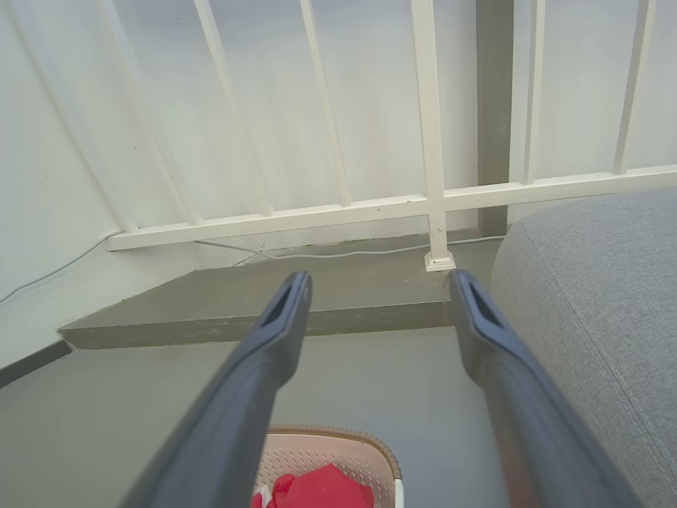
Query: How far does the camera sit from the clothing at (317, 490)?
Result: about 43.7 cm
Query: Which one is less deep in the scene, the spot at (455, 374) or the spot at (644, 108)?
Result: the spot at (455, 374)
Query: At what distance from the camera does the basket at (340, 442) appear?
Result: about 44.4 cm
